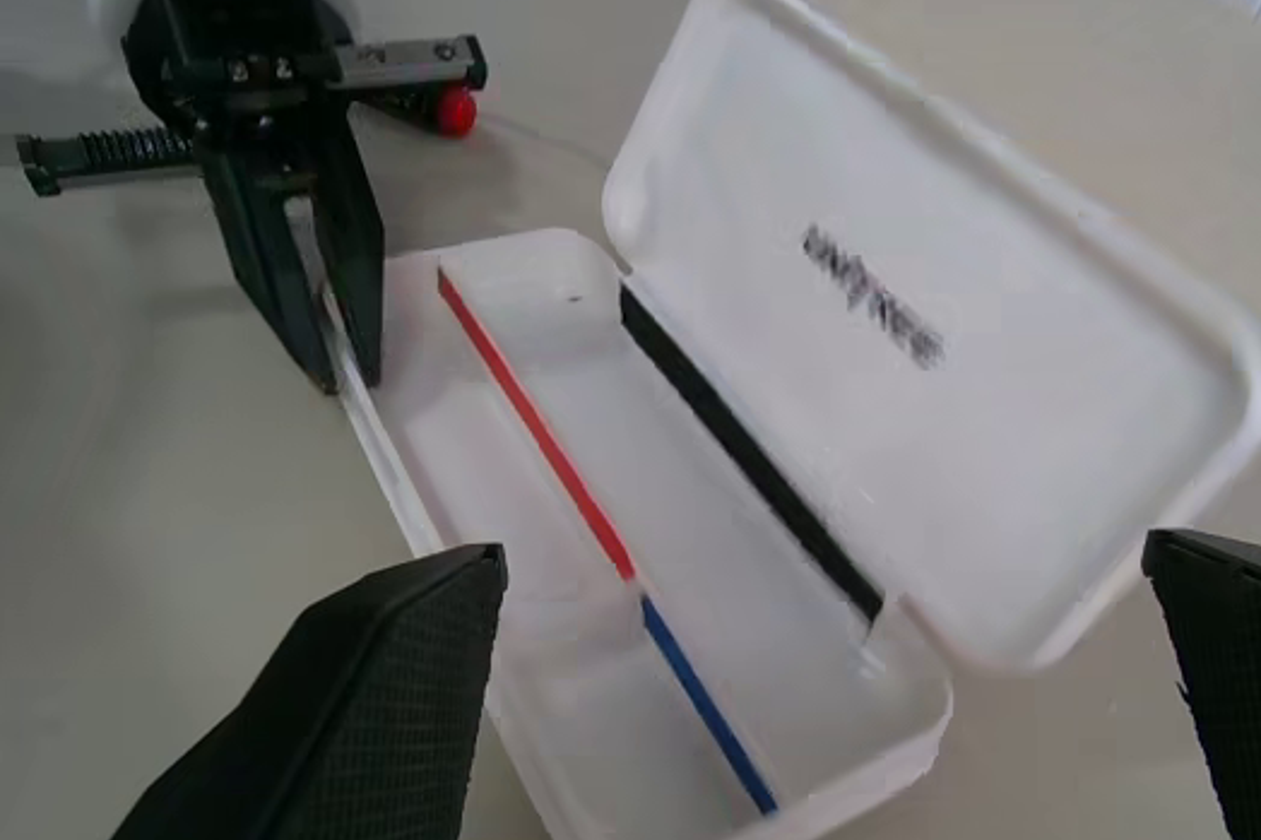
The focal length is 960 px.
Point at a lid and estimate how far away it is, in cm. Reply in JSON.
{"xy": [997, 391], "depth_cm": 22.8}
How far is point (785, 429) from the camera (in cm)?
26.9
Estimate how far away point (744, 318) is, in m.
0.276
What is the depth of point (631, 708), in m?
0.215
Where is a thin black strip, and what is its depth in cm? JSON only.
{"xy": [650, 335], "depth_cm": 29.0}
